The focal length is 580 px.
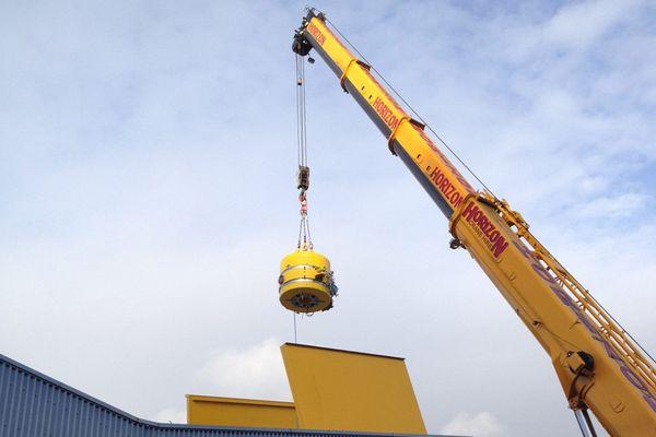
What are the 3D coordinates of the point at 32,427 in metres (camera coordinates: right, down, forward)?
(-5.13, 3.63, 10.00)

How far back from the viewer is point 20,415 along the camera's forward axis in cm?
984

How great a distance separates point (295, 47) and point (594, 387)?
14.1 meters

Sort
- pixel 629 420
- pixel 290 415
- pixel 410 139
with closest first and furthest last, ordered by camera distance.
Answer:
pixel 629 420
pixel 410 139
pixel 290 415

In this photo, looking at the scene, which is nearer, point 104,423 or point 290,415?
point 104,423

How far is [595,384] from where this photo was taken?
28.4 feet

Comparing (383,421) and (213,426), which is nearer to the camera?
(213,426)

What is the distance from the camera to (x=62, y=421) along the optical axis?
1061 cm

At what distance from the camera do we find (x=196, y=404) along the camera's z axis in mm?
15211

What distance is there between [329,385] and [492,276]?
7946 millimetres

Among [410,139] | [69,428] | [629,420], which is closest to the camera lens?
[629,420]

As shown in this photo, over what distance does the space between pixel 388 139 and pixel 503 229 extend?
417 cm

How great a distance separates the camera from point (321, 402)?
16.3 m

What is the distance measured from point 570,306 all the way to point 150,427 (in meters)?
8.90

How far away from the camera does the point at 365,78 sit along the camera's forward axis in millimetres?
14945

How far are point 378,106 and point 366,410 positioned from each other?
898 cm

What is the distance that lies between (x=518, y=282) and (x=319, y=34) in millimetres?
10544

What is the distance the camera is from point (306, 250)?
13.9 meters

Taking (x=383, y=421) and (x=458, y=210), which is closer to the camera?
(x=458, y=210)

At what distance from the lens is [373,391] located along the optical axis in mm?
17875

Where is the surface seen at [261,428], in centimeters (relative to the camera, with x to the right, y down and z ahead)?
(-160, 508, 1391)

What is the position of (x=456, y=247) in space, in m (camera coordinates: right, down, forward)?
(2.69, 0.61, 12.08)

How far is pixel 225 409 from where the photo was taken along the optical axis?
15656 millimetres
